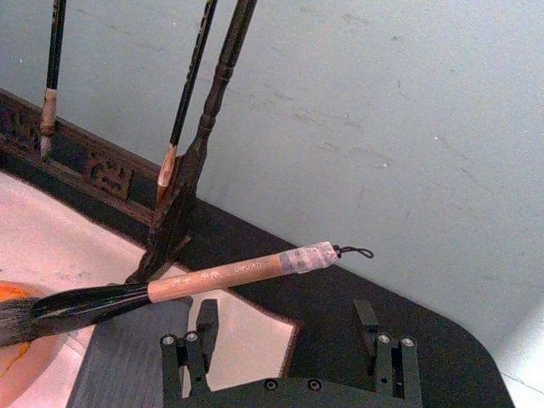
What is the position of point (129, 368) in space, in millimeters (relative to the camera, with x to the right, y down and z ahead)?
(-84, 98, 198)

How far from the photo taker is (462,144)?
0.38 m

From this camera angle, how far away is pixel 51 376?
0.22 metres

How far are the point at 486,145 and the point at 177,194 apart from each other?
340 mm

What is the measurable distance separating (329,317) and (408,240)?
15.6cm

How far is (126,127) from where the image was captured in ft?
1.62

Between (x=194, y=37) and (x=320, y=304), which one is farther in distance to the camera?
(x=194, y=37)

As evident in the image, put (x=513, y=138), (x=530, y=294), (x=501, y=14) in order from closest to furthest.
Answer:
(x=501, y=14)
(x=513, y=138)
(x=530, y=294)

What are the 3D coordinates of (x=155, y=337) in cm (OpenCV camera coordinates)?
(-7.5, 8.7, 21.7)

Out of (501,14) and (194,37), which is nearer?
(501,14)

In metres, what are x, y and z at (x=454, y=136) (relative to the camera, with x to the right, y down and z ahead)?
(0.210, -0.077, 0.379)

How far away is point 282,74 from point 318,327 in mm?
295

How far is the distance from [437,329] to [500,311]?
0.10 meters

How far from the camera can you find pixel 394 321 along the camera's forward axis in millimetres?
403

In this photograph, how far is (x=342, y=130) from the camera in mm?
411

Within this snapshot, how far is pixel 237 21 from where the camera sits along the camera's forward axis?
0.764ft

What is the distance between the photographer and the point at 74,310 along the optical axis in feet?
0.66

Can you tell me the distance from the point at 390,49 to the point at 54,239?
0.40 metres

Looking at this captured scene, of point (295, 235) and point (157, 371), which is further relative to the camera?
point (295, 235)

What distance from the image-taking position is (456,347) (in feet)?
1.32

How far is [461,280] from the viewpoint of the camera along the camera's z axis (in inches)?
17.16

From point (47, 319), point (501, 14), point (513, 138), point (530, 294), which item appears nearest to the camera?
point (47, 319)

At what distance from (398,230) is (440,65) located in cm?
20.1
